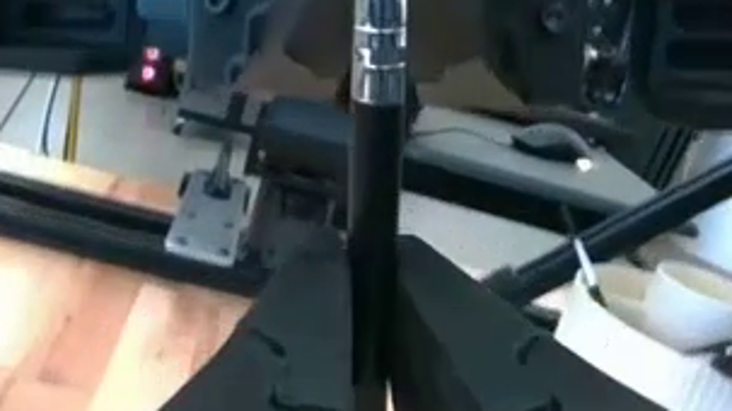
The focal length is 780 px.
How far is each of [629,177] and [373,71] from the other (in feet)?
3.422

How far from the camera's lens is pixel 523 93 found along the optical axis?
0.466 ft

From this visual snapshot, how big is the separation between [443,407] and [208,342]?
0.422 metres

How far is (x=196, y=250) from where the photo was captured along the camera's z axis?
54.5 cm

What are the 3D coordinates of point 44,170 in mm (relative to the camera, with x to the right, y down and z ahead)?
(-264, -28, 623)

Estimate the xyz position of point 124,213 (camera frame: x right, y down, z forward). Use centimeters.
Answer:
(-18.0, 0.6, 57.1)

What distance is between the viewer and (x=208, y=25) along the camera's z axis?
13.8 centimetres

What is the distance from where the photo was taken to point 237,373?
0.221ft

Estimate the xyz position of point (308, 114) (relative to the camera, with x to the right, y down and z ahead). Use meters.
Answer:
(-0.039, -0.060, 0.509)

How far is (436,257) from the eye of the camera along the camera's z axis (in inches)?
3.85

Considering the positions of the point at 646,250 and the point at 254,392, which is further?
the point at 646,250

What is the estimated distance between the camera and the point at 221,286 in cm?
54.3

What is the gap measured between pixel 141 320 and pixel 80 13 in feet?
1.122

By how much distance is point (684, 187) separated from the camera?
0.567 metres

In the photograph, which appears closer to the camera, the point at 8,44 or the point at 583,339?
the point at 8,44

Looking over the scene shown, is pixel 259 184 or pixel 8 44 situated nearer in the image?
pixel 8 44

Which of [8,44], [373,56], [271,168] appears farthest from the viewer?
[271,168]

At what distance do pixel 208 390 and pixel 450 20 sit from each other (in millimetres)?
53

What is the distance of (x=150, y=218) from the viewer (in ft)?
1.889

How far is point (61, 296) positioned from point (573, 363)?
1.479 feet

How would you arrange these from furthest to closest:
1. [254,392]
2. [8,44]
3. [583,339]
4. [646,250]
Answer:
[646,250] → [583,339] → [8,44] → [254,392]

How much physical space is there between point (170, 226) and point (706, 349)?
14.10 inches

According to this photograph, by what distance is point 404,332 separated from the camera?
88mm
